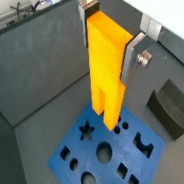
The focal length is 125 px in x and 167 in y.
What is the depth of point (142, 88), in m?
0.475
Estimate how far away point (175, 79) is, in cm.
49.0
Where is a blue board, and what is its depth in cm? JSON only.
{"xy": [76, 151], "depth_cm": 33.3}
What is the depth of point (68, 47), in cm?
45.8
